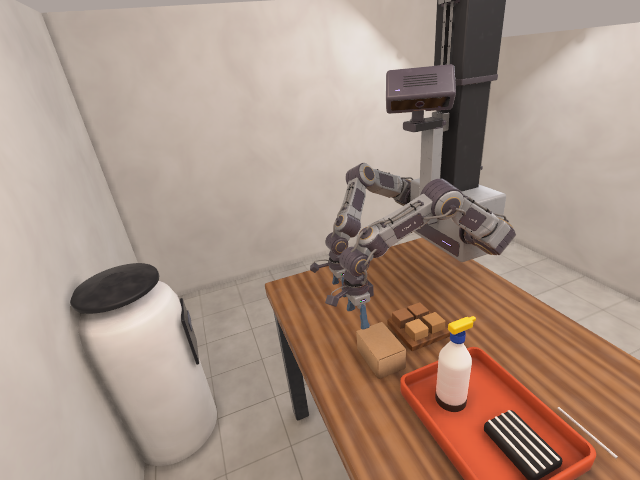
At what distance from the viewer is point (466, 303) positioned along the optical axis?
1213 mm

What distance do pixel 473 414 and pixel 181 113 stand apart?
2336mm

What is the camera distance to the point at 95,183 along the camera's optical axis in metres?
2.066

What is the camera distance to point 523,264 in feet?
9.125

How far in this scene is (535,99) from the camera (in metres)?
2.595

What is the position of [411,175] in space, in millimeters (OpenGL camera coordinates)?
(835, 589, -3219)

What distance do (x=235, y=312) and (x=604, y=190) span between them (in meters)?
2.642

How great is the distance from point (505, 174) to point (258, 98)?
2.130 m

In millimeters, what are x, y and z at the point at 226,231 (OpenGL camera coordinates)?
(-737, 67, -2779)

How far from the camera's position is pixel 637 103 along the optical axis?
6.659ft

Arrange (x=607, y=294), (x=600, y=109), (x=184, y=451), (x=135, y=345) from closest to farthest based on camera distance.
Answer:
1. (x=135, y=345)
2. (x=184, y=451)
3. (x=600, y=109)
4. (x=607, y=294)

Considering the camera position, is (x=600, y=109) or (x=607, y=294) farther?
(x=607, y=294)

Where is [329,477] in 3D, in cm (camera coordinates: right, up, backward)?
(4.1, -101.8, -151.2)

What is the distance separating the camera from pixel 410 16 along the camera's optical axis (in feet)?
8.660

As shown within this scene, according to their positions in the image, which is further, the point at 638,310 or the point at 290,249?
the point at 290,249

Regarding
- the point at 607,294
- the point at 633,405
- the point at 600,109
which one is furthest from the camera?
the point at 607,294

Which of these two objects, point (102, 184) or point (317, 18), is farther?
point (317, 18)

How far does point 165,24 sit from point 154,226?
1305 mm

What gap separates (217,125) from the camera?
244.7 centimetres

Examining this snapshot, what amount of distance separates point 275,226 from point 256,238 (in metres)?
0.184

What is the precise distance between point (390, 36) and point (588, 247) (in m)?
2.100

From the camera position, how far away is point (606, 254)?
239.9 cm

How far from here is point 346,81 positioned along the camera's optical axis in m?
2.657
